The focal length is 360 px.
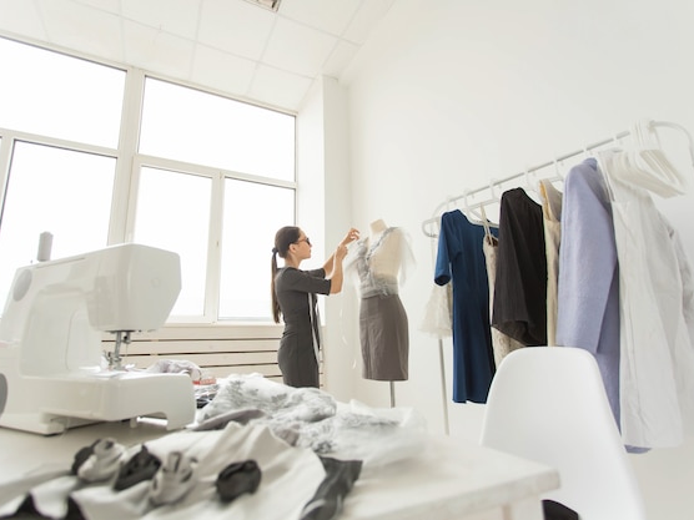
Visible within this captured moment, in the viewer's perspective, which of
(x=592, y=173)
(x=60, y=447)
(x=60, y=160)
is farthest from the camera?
(x=60, y=160)

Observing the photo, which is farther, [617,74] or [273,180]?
[273,180]

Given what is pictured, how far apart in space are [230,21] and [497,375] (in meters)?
2.98

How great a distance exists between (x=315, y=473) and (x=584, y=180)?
1.13 metres

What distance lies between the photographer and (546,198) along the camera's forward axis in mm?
1258

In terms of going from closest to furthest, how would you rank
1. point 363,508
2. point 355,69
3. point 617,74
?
point 363,508, point 617,74, point 355,69

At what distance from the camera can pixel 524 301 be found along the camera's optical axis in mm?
1200

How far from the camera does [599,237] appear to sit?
1058mm

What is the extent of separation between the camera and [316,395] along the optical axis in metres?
0.70

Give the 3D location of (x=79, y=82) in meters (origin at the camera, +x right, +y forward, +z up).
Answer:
(-2.24, 2.92, 1.48)

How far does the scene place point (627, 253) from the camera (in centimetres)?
102

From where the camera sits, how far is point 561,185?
1628mm

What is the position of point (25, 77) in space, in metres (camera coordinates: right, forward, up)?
(-2.54, 2.74, 1.44)

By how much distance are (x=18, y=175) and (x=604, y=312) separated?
362cm

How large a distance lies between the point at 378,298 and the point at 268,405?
45.7 inches

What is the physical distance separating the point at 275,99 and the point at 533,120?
2.61 metres

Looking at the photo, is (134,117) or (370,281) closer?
(370,281)

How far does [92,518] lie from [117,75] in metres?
3.76

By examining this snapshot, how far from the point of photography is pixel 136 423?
2.26ft

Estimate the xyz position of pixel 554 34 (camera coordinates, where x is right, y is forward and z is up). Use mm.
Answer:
(954, 1720, 1043)

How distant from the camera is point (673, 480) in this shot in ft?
3.97

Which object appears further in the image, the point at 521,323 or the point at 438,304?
the point at 438,304

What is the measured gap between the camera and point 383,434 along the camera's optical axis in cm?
47
